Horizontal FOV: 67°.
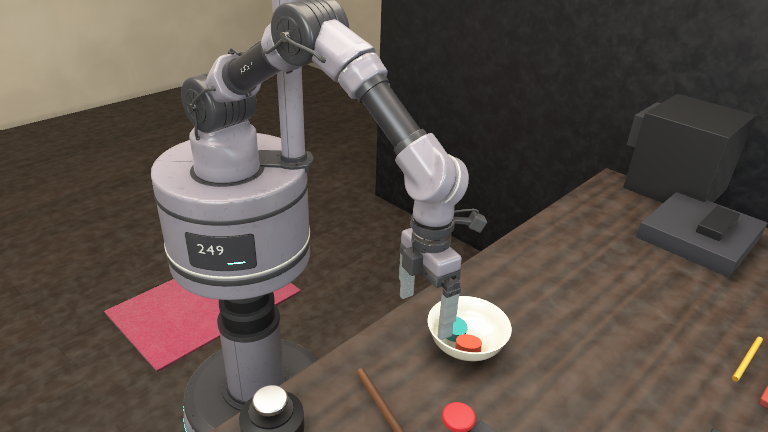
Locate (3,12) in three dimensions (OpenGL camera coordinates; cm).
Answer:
(-226.8, 121.3, -346.4)

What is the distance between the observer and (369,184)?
3.28 metres

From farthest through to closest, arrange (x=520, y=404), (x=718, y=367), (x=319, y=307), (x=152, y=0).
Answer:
(x=152, y=0), (x=319, y=307), (x=718, y=367), (x=520, y=404)

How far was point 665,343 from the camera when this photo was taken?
4.050ft

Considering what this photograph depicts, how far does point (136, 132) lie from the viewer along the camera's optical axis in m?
3.75

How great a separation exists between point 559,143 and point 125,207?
84.67 inches

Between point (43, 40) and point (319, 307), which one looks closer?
point (319, 307)

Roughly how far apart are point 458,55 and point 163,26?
2677mm

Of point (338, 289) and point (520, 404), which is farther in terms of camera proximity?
point (338, 289)

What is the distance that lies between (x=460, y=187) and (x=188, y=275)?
71.8 centimetres

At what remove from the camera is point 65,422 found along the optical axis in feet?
6.17

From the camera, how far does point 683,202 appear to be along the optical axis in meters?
1.65

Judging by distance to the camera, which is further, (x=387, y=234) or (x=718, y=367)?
(x=387, y=234)

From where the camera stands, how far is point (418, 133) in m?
0.86

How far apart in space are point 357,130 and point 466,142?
4.741ft

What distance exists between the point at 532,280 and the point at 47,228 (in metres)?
2.43

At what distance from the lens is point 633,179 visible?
1.78 m

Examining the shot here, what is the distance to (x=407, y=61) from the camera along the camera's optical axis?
2659 mm

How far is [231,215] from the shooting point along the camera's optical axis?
3.900 feet

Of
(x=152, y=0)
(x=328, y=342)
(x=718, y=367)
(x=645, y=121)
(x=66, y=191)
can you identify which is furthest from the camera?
(x=152, y=0)

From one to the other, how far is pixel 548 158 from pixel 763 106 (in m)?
0.76

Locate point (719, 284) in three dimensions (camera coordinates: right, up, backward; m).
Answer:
(0.816, -0.167, -1.414)

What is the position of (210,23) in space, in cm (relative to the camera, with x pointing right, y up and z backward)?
(-132.7, 147.3, -444.6)
